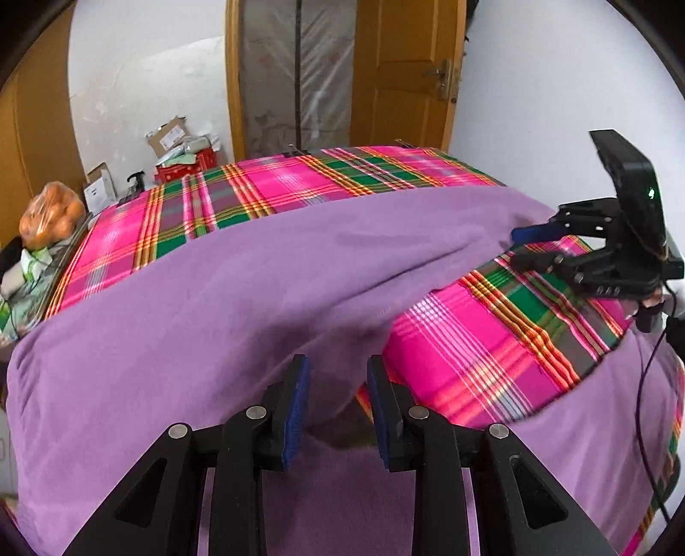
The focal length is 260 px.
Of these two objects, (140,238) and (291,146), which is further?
(291,146)

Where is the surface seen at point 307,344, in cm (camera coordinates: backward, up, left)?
(-15.1, -3.0, 1.9)

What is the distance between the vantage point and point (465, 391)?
14.0 centimetres

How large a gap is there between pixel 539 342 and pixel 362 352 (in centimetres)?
14.6

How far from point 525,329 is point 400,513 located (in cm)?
16.5

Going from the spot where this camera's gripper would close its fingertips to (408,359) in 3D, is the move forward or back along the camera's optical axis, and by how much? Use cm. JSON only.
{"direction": "forward", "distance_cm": 2.7}

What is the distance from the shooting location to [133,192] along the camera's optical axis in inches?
41.89

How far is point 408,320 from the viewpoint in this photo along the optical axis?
0.180m

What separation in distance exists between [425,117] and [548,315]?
3.503ft

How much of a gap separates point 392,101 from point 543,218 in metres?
1.156

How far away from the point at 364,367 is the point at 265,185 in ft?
0.967

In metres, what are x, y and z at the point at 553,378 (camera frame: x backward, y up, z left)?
(-0.141, -0.063, -0.158)

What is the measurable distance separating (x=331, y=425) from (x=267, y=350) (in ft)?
0.185

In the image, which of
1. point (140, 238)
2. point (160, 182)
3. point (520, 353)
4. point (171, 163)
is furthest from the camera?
point (160, 182)

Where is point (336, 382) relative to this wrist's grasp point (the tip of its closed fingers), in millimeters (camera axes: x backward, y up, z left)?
(-8, -14, 2)

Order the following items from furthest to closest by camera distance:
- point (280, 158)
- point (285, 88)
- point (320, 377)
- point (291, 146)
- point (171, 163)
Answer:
1. point (291, 146)
2. point (285, 88)
3. point (171, 163)
4. point (280, 158)
5. point (320, 377)

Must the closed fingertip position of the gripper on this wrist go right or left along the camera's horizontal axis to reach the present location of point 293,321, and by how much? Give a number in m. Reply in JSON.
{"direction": "left", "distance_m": 0.029}

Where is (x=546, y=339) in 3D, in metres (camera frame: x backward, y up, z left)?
(-0.166, -0.037, -0.169)

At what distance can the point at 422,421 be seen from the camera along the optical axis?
0.234 feet

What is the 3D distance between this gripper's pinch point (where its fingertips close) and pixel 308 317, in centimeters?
4.6

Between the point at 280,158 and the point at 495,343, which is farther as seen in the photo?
the point at 280,158

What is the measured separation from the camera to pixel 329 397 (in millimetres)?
133

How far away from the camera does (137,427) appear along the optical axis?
0.102 metres

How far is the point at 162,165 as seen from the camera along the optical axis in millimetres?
943

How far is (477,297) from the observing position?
0.651 feet

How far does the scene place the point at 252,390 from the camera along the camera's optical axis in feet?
0.433

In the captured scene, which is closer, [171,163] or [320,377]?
[320,377]
